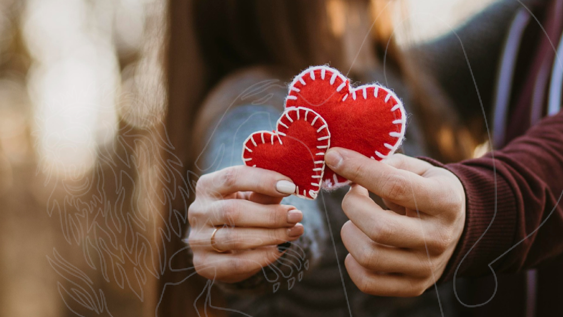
1. Does the camera see the surface at (551, 237) at a greater distance than the large red felt heart at (351, 114)?
[A] No
[B] Yes
[B] Yes
2. What is the distance between the camera and the surface at (355, 138)?
[A] 30.6 cm
[B] 62.1 cm
[A] 30.6 cm
3. From the camera's point of view, is the surface at (559, 145) more than 80 cm away?
[A] Yes
[B] No
[B] No
4. how far away is the surface at (125, 281) from the camera in this shot
[A] 86.0 cm
[B] 39.3 cm
[C] 18.0 cm
[B] 39.3 cm
5. How much is the distance from the large red felt heart at (351, 114) to the surface at (125, 281)?
[A] 12.5 cm
[B] 25.7 cm
[B] 25.7 cm
6. Any idea how far the surface at (551, 237) is from the surface at (559, 145)?
[A] 28.5 cm
[B] 15.9 cm
[C] 8.8 cm
[C] 8.8 cm
